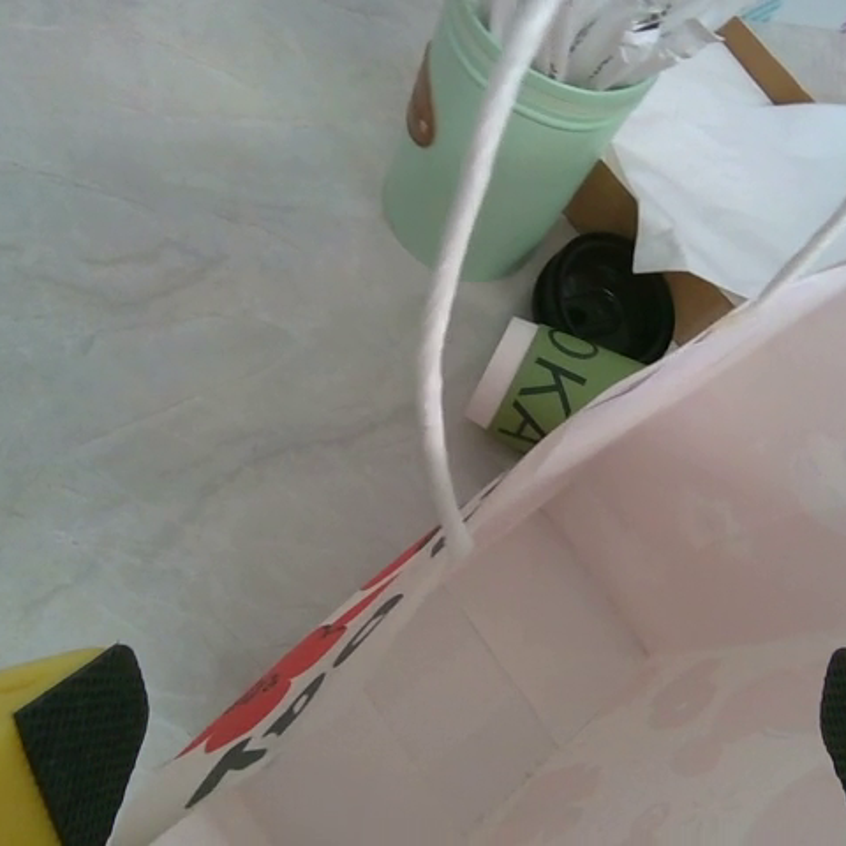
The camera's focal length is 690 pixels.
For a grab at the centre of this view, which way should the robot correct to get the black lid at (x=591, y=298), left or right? right
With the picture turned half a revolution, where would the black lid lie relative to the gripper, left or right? left
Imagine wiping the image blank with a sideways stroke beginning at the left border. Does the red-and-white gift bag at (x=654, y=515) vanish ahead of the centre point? no
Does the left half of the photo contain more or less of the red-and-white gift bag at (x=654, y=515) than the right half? less
